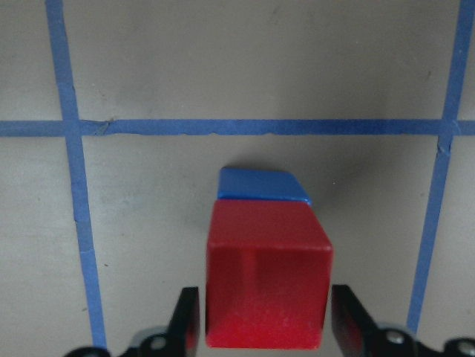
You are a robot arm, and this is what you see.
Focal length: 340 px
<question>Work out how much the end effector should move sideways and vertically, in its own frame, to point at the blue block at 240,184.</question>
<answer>In the tool frame, pointing the fingers straight at the blue block at 240,184 calls for a shift of 1.2 centimeters to the left and 5.3 centimeters up.</answer>
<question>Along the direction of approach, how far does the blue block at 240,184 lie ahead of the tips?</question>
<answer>Something like 3.5 centimeters.</answer>
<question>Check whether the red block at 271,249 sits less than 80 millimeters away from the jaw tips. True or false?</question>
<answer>true</answer>
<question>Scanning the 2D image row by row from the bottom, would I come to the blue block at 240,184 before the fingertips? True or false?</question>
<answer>False.</answer>
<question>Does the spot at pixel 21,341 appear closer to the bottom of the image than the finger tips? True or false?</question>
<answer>True.</answer>
